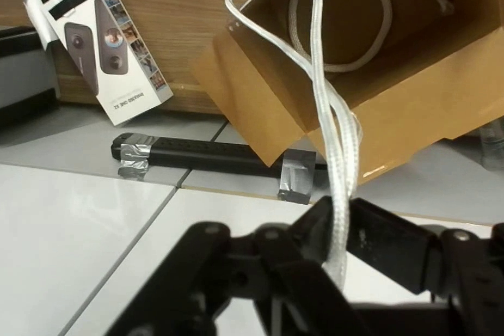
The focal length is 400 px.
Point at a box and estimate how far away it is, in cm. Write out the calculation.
Pixel: (87, 16)
Opposite edges: (77, 66), (137, 31)
Apparent span = √((137 − 77)² + (66 − 31)²) = 69 px
Actual span ≈ 12.2 cm
Distance from the camera = focal length × actual span / apparent span = 400 × 12.2 / 69 = 70.7 cm
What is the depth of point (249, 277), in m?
0.111
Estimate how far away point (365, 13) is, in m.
0.637
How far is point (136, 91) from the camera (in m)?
0.702
